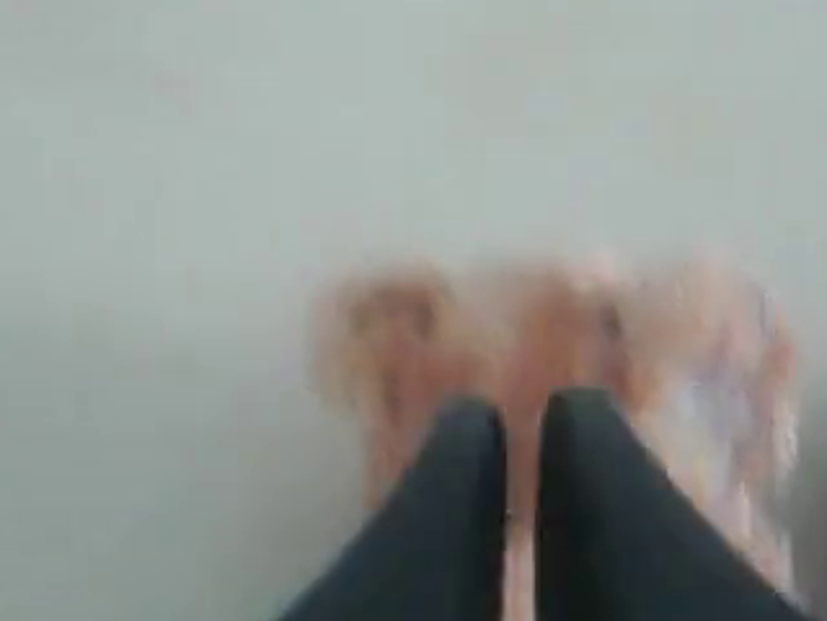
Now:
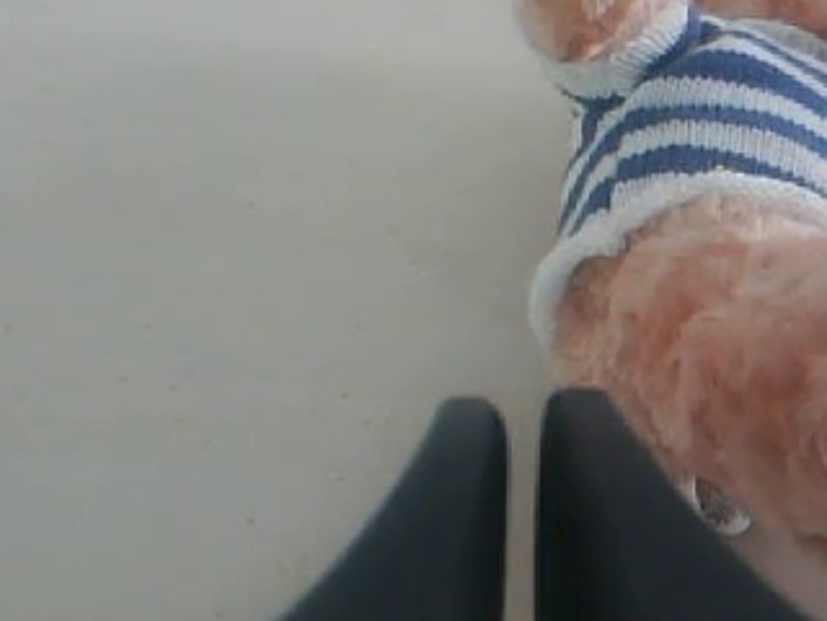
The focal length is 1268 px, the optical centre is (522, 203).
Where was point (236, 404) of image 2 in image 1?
out of view
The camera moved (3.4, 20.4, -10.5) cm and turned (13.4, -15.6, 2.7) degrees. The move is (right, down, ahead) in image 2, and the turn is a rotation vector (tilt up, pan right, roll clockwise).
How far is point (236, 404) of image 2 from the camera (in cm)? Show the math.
Match in image 1: out of view, so can't triangulate
Depth by eye ≈ 35.5 cm
